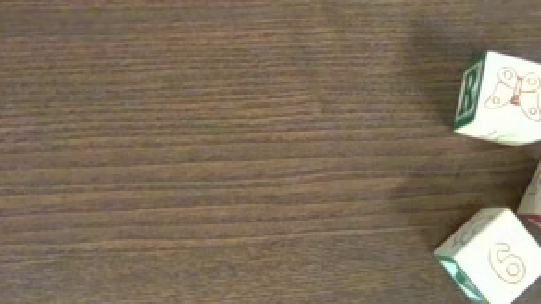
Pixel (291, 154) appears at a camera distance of 25.9 cm.
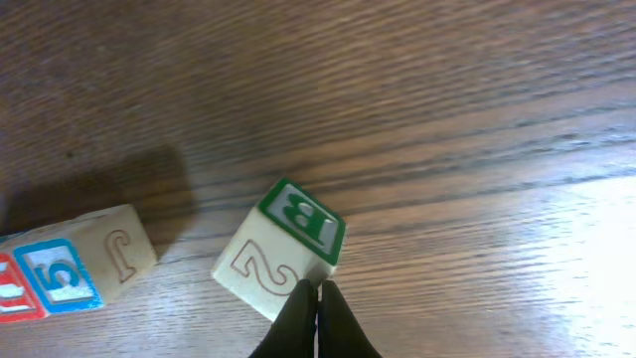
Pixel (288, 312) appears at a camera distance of 7.1 cm.
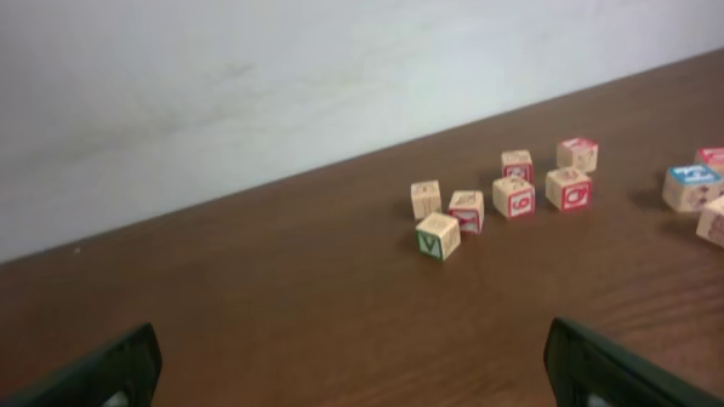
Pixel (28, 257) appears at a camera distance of 58.3 cm.
